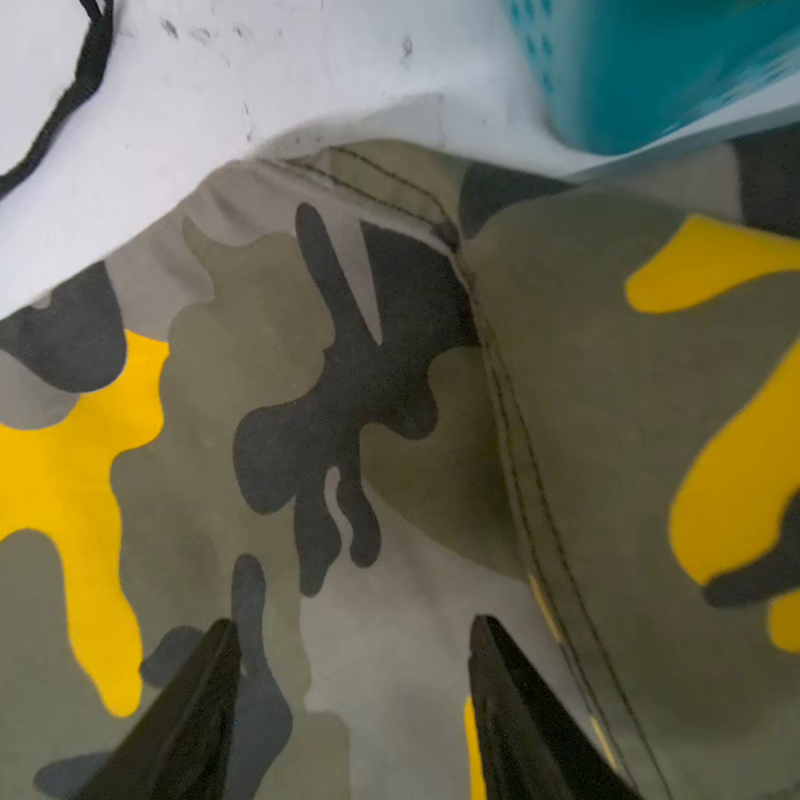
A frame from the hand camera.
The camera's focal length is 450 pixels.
**Question:** How far is the trousers located at (321, 416) beyond where the jaws currently end, along the gripper axis? Round it. Say it as you would aloud.
**Answer:** Six centimetres.

**Question:** For alignment with the trousers located at (321, 416), how much vertical motion in the tool frame does the gripper need? Round it. Say it as you would aloud.
**Answer:** Up by two centimetres.

